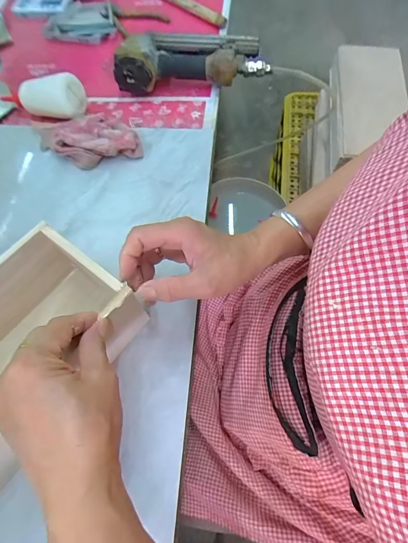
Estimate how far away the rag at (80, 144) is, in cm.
46.6
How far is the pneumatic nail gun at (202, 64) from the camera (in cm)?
53.9
